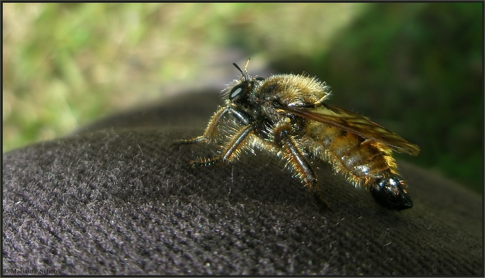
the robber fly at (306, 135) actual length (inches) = 0.8
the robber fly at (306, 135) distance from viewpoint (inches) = 1.8
